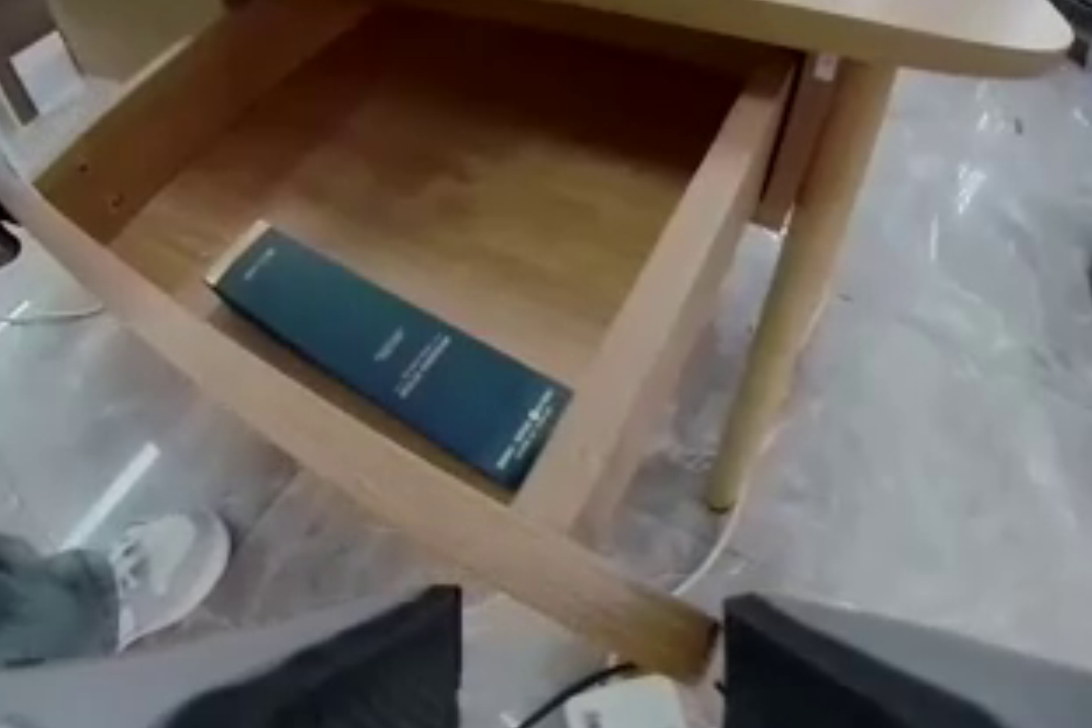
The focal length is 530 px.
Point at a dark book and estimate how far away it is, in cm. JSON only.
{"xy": [484, 407], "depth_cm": 18.6}
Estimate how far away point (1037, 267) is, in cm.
76.9
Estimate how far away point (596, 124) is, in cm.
29.2
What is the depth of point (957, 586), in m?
0.46
